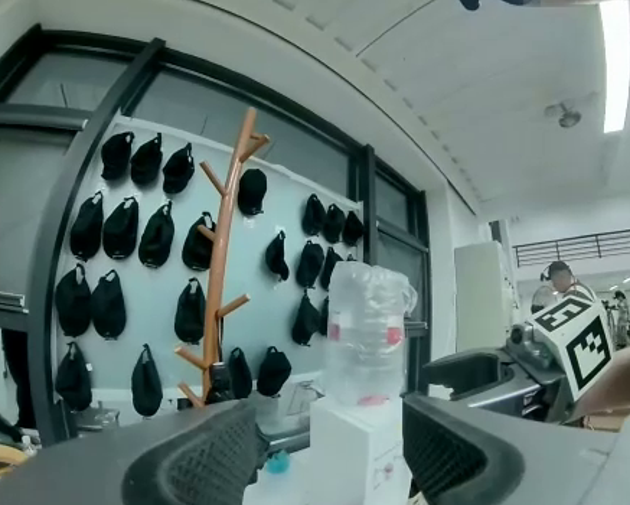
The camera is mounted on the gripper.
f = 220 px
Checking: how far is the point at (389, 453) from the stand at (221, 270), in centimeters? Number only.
71.9
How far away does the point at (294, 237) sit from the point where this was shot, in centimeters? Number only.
129.0
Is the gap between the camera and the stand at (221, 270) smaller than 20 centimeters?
No.
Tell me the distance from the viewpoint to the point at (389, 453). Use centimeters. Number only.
46.7
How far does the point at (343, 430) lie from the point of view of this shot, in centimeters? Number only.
51.3
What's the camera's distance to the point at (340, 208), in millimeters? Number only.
1554
